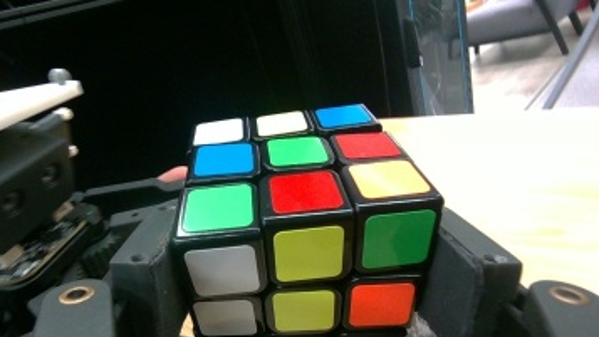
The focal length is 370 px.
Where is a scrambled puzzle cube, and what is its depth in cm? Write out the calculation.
Location: (311, 205)
Edge pixels: (180, 207), (430, 259)
Apparent size = sqrt((430 - 180)^2 + (259 - 207)^2) = 255 px
Physical size: about 5.7 cm
Distance = focal length * physical size / apparent size = 370 * 5.7 / 255 = 8.3 cm
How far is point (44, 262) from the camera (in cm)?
13.2
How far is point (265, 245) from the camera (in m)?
0.08
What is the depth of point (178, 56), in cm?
120.9
